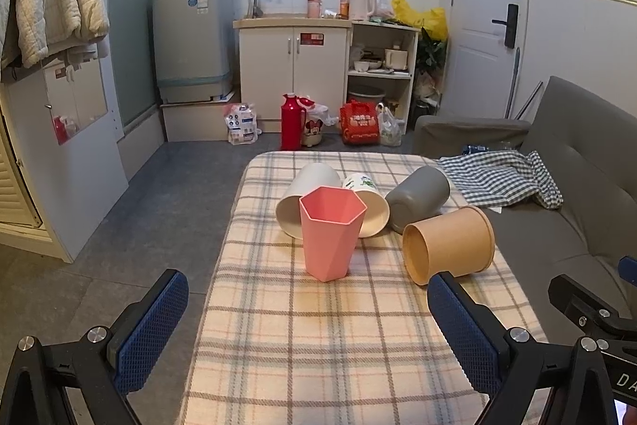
Q: Were the wrist camera rolled upside down about its lens axis, would the brown cup located at (x=455, y=242) show up to the right or left of the pink hexagonal cup located at (x=329, y=225)?
A: left
Q: Is a right pan the correct fix for the brown cup located at (x=455, y=242) being off-centre?
A: yes
Q: Suppose scene points in front of the lens get negative z values. Which object's z is the minimum of the two, the red flask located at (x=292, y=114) or the brown cup located at (x=455, y=242)?
A: the red flask
Q: Compared with panning left, does panning the camera right carry more or less chance of the plaid cloth located at (x=503, y=178) blocking the middle of the view?
A: more
Q: If you covered the half of the photo that does show the plaid cloth located at (x=503, y=178), which half would stay visible, left or right?
A: left
